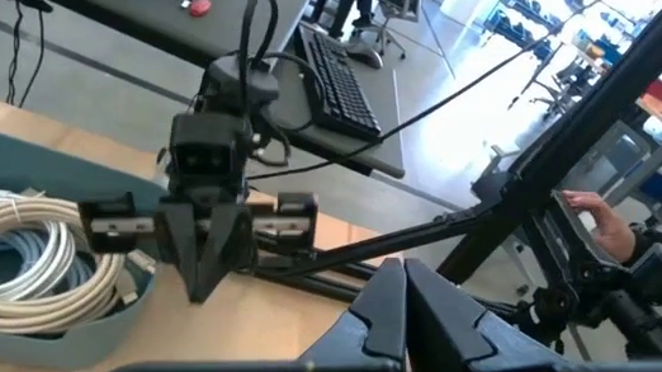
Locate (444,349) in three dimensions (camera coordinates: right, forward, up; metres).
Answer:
(0.019, 0.066, -0.027)

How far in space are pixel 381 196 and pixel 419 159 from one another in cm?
69.7

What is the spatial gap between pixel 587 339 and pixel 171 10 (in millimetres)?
2581

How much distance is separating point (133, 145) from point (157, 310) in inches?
64.87

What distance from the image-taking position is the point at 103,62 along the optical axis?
7.585 feet

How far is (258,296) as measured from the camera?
565 millimetres

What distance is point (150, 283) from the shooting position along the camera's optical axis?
0.398 metres

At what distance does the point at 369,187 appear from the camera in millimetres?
2410

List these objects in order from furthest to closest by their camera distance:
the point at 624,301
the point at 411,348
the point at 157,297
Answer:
the point at 624,301
the point at 157,297
the point at 411,348

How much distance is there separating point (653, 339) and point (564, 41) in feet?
15.448

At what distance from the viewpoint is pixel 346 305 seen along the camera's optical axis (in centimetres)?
61.4

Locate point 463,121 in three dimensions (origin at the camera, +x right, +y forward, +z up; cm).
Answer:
(128.9, 392.1, 62.7)

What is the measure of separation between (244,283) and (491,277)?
6.429ft

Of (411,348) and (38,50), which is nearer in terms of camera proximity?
(411,348)

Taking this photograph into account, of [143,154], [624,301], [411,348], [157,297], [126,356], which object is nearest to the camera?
[411,348]

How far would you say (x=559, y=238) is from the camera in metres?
0.700

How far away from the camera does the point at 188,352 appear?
0.470 metres

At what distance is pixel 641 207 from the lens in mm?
3320

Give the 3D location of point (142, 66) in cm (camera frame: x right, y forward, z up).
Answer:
(-106.6, 243.5, 67.6)

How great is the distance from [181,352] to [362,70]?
2.961ft

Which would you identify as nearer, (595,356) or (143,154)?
(143,154)

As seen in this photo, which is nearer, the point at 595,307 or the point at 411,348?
the point at 411,348

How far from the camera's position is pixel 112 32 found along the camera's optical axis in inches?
101.32
